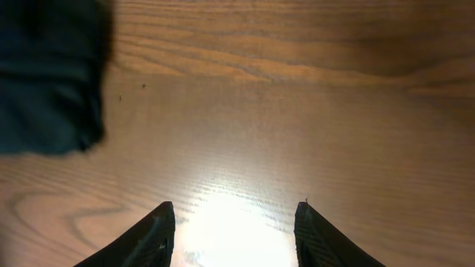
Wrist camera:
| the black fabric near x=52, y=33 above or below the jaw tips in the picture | above |
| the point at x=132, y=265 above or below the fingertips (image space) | below |
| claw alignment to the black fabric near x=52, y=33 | 255 millimetres to the left, 60 millimetres up |
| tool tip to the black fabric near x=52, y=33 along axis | 283 millimetres |
